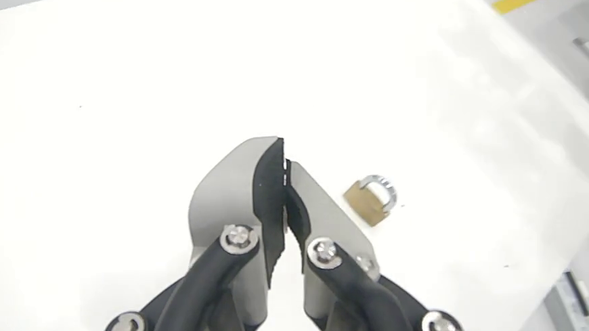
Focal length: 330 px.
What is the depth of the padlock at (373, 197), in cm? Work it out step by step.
Real span ≈ 4.3 cm
Edges: (356, 180), (389, 213)
Span in the image = √((389 − 356)² + (213 − 180)²) = 47 px
Distance from the camera = focal length × real span ÷ span in the image = 330 × 4.3 ÷ 47 = 30.2 cm
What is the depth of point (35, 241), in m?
0.260
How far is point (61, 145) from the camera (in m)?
0.301
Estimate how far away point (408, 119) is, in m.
0.415
